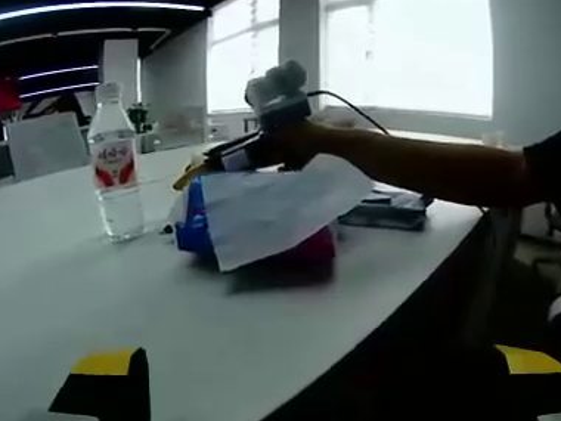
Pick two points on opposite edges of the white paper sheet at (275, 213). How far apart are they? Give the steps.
Real span ≈ 12.5 cm
Edges: (208, 225), (361, 198)
Apparent span = √((361 - 208)² + (225 - 198)²) = 155 px
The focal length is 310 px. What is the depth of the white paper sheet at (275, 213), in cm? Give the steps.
Depth = focal length · real span / apparent span = 310 · 12.5 / 155 = 25.0 cm
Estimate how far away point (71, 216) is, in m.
0.38
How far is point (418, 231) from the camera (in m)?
0.33
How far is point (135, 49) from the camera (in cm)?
440.8
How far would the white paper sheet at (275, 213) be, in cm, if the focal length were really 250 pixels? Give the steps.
Depth = focal length · real span / apparent span = 250 · 12.5 / 155 = 20.2 cm
